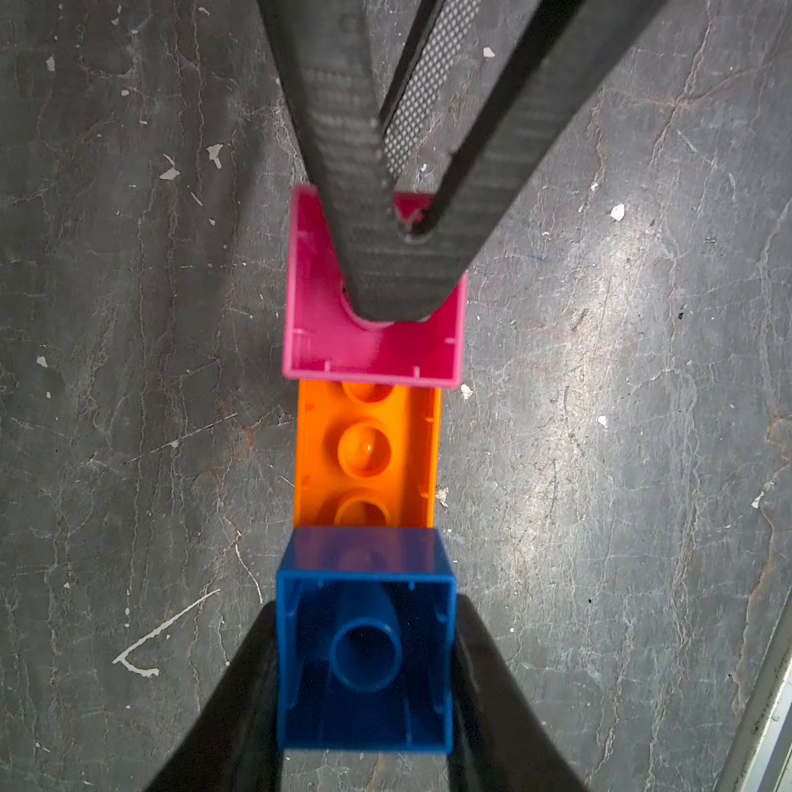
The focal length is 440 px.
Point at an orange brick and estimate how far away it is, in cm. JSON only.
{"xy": [364, 427], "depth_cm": 9.7}
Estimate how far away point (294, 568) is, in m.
0.080
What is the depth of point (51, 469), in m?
0.232
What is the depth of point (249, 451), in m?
0.231
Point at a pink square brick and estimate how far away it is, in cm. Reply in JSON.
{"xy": [342, 348], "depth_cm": 8.8}
